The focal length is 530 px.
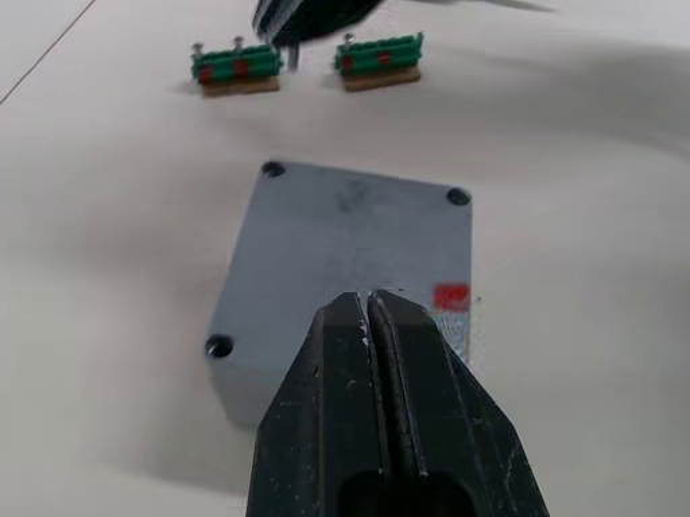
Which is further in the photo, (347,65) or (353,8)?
(347,65)

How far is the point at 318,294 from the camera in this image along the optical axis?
153 mm

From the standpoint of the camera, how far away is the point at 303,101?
0.950 ft

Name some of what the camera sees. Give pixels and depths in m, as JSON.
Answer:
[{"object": "flat grey lid", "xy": [347, 234], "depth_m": 0.169}]

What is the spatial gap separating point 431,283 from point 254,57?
7.36 inches

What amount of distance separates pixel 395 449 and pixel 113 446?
0.15 m

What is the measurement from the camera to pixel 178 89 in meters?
0.29

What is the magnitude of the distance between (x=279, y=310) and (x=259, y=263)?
0.02 m

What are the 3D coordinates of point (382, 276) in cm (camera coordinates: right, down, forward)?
(1.0, 0.5, 15.6)

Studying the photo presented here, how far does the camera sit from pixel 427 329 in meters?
0.08

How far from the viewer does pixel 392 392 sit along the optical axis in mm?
68

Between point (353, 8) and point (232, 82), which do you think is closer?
point (353, 8)

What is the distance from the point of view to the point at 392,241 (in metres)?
0.17

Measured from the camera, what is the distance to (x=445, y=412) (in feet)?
0.21

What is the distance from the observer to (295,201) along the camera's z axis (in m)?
0.17

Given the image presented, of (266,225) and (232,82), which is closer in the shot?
(266,225)

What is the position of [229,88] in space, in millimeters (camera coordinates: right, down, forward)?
(-63, -93, 287)
